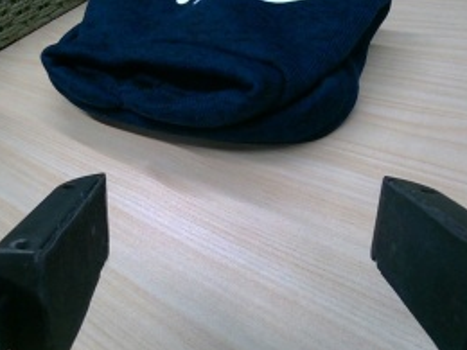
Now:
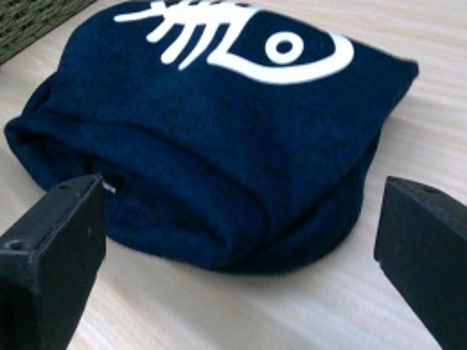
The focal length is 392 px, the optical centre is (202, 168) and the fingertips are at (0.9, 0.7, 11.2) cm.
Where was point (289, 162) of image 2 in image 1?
[296, 48]
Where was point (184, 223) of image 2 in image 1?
[212, 89]
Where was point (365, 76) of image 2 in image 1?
out of view
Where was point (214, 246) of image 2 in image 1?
[242, 93]
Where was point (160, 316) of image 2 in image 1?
[190, 187]
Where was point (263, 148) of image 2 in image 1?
[274, 37]
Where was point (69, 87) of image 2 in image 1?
[95, 26]
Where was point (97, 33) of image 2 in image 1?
out of view
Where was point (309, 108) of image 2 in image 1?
[309, 15]
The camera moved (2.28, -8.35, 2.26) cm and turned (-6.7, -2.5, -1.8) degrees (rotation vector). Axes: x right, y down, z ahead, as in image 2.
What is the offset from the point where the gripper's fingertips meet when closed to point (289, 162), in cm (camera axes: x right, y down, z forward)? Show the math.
Same point in image 1: (296, 48)
Lens distortion: small
With the camera's turn undone = (296, 48) rotated by (6.7, 2.5, 1.8) degrees = (324, -3)
Disparity in y = -3 − 162 = -165 px
Pixels from centre = -3 − 168 = -171 px
Depth = (focal length × move down − pixels from centre × move ahead) / disparity = (392 × (-8.35) − (-171) × 2.26) / (-165) = (-3273.2 − (-386.46)) / (-165) = -2886.74 / (-165) = 17.5 cm
Right of the camera = (x − centre x) × depth / focal length = (289 − 202) × 17.5 / 392 = 3.9 cm
Down from the camera = (y − centre y) × depth / focal length = (162 − 168) × 17.5 / 392 = -0.3 cm
From the fingertips = (right, down, depth) − fingertips = (3.9, -0.3, 17.5) − (0.9, 0.7, 11.2) = (3.0, -1.0, 6.3) cm
If I closed now, would that point be between the fingertips? no
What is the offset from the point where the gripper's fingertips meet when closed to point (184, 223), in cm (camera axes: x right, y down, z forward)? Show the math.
Same point in image 1: (212, 89)
Lens distortion: small
With the camera's turn undone = (212, 89) rotated by (6.7, 2.5, 1.8) degrees = (233, 40)
Disparity in y = 40 − 223 = -183 px
Pixels from centre = 40 − 168 = -128 px
Depth = (focal length × move down − pixels from centre × move ahead) / disparity = (392 × (-8.35) − (-128) × 2.26) / (-183) = (-3273.2 − (-289.28)) / (-183) = -2983.92 / (-183) = 16.3 cm
Right of the camera = (x − centre x) × depth / focal length = (184 − 202) × 16.3 / 392 = -0.7 cm
Down from the camera = (y − centre y) × depth / focal length = (223 − 168) × 16.3 / 392 = 2.3 cm
From the fingertips = (right, down, depth) − fingertips = (-0.7, 2.3, 16.3) − (0.9, 0.7, 11.2) = (-1.6, 1.6, 5.1) cm
If I closed now, would that point be between the fingertips? no
